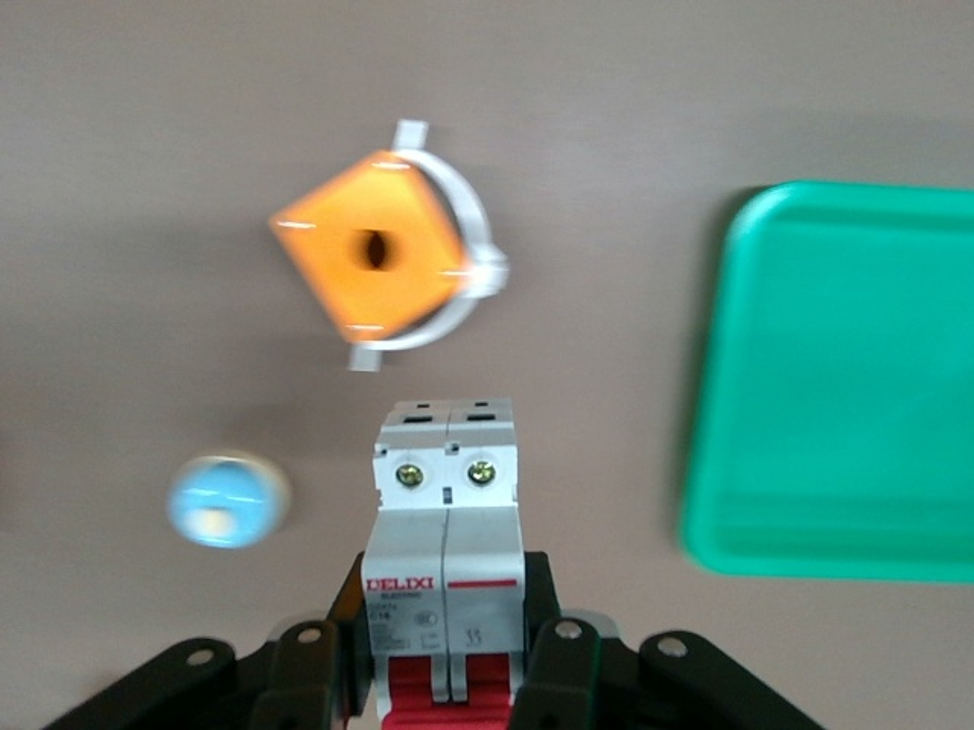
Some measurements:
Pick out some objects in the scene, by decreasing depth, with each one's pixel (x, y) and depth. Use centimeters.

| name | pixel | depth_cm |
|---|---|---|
| green plastic tray | [834, 435] | 40.9 |
| blue round cap | [230, 502] | 37.1 |
| orange and white part | [397, 248] | 30.6 |
| orange and white part | [443, 568] | 12.9 |

